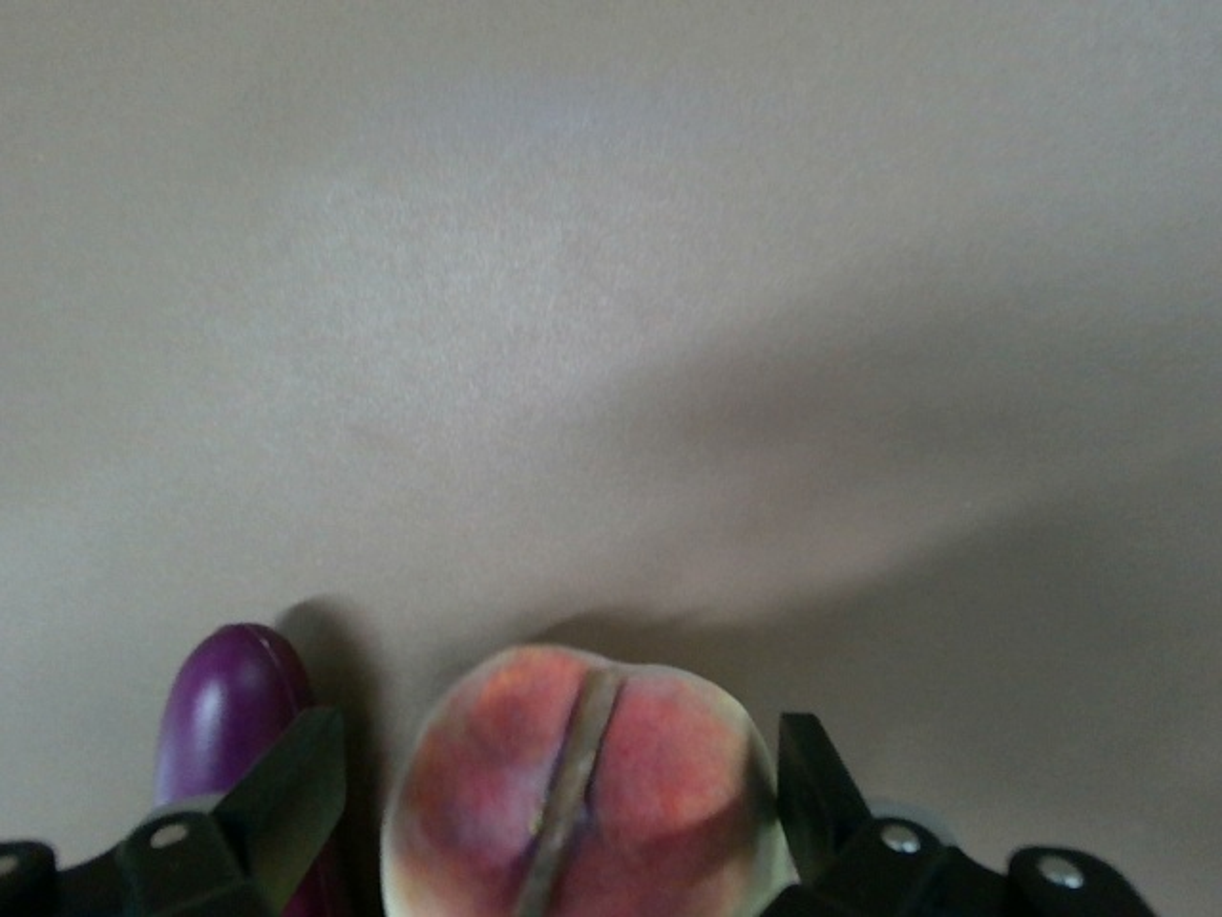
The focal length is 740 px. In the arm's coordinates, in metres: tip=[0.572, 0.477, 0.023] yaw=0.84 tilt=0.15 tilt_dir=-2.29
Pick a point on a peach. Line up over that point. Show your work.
Peach: pixel (575, 784)
Going straight down, the gripper lands at: (567, 730)
Offset right in the image ≈ 0.008 m
Offset up in the image ≈ 0.005 m, ignoring height (the point only appears below the landing spot because of the viewpoint)
Image right, in the arm's axes = (cos(yaw), sin(yaw)) = (cos(0.84), sin(0.84)) = (0.667, 0.745)
Image up, in the arm's axes = (-sin(yaw), cos(yaw)) = (-0.745, 0.667)
Move = offset right × image right + offset up × image up = 0.008 × (0.667, 0.745) + 0.005 × (-0.745, 0.667) = (0.002, 0.009) m
Goal = tip + move = (0.572, 0.477) + (0.002, 0.009) = (0.574, 0.486) m
Length of the move = √(0.002² + 0.009²) = 0.009 m
Lined up before moving (within 0.02 m)? 0.009 < 0.02, so yes
